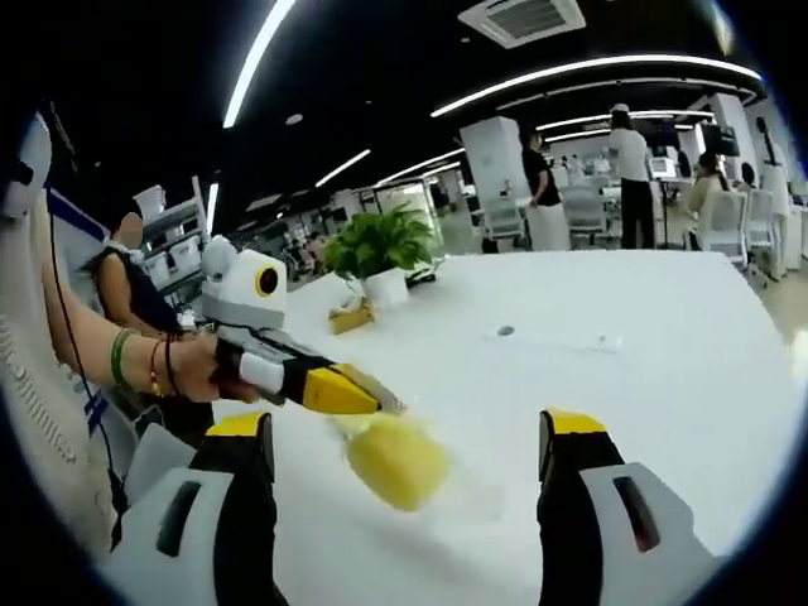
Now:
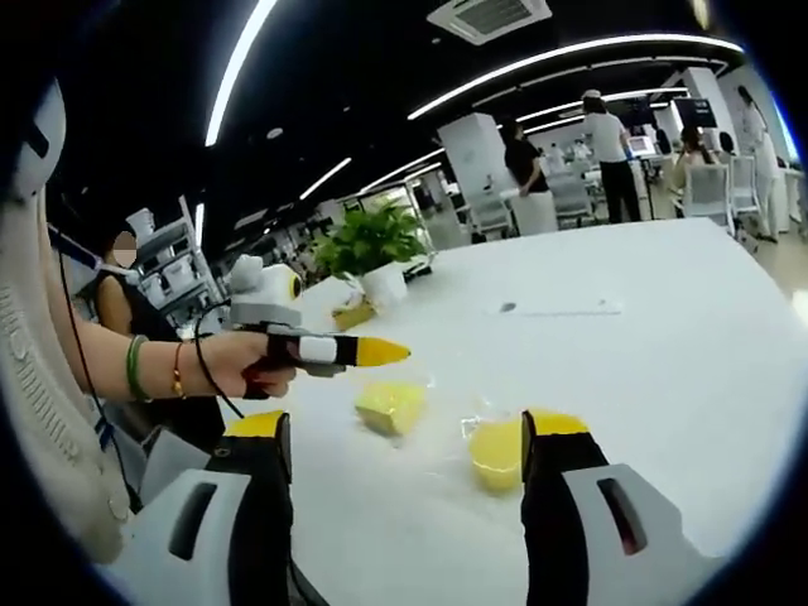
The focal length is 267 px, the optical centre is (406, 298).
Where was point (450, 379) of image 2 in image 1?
[434, 403]
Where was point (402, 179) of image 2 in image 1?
[420, 175]
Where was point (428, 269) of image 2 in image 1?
[432, 277]
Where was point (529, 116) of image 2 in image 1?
[552, 125]
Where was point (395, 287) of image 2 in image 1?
[396, 294]
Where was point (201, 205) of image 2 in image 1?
[215, 185]
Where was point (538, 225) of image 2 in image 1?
[548, 239]
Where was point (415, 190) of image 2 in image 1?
[432, 187]
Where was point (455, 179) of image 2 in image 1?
[472, 181]
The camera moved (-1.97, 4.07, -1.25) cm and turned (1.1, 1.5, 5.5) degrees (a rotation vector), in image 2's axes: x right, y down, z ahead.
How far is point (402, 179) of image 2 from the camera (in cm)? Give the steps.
In image 1: (420, 175)
Lens distortion: too large to triangulate
Depth ≈ 525.2 cm
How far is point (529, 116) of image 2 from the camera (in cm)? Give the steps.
In image 1: (552, 125)
Lens distortion: too large to triangulate
Depth ≈ 434.6 cm
